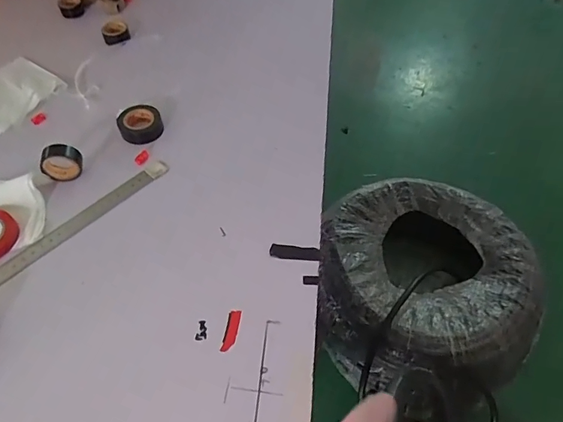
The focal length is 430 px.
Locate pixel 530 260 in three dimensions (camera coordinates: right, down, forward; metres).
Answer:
(0.582, 0.115, 0.998)

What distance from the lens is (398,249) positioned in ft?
3.912

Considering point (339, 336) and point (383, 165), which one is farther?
point (383, 165)

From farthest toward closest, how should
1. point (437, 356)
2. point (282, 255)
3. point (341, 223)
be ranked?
point (341, 223)
point (437, 356)
point (282, 255)

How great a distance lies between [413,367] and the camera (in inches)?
34.85

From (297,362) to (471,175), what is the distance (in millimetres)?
1646

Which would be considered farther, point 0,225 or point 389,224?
point 389,224

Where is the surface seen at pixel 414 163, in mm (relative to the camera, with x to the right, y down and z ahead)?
(550, -194, 1765)

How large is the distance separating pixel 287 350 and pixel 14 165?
15.04 inches

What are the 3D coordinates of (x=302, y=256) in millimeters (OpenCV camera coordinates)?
(21, 45, 424)

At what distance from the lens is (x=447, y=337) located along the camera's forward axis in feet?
2.938

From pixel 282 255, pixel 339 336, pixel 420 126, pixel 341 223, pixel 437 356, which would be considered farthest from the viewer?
pixel 420 126

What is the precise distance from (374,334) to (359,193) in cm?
37.4

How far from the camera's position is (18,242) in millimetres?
436

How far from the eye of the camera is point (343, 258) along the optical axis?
1.012 meters

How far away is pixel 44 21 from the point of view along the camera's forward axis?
688 mm

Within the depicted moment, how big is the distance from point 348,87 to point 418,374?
106.8 cm

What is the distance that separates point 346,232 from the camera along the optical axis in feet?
3.450

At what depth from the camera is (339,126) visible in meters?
1.627

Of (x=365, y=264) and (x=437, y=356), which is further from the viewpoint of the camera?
(x=365, y=264)

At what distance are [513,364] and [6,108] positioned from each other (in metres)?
1.026

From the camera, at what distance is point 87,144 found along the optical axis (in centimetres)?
52.0

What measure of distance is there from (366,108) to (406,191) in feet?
1.966
